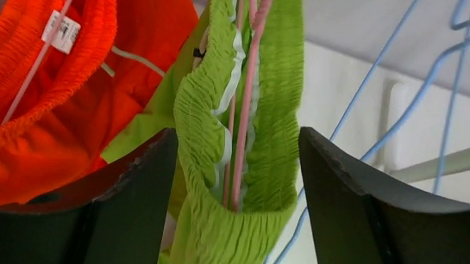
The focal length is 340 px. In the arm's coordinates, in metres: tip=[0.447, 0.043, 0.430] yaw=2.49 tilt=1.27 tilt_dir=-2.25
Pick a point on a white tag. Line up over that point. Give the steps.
White tag: pixel (61, 32)
Where the gripper would land: (225, 171)
Offset right in the image: about -0.152 m
Offset up in the image: about 0.129 m
Image right, in the arm's axes = (cos(yaw), sin(yaw)) = (cos(2.49), sin(2.49)) = (-0.795, 0.606)
Image up, in the arm's axes = (-sin(yaw), cos(yaw)) = (-0.606, -0.795)
Move = offset right * image right + offset up * image up = -0.152 * (-0.795, 0.606) + 0.129 * (-0.606, -0.795) = (0.043, -0.195) m
Goal = tip + move = (0.447, 0.043) + (0.043, -0.195) = (0.490, -0.152) m
Length of the move = sqrt(0.043^2 + (-0.195)^2) = 0.200 m
Lined up before moving (within 0.02 m)? 0.200 >= 0.02, so no
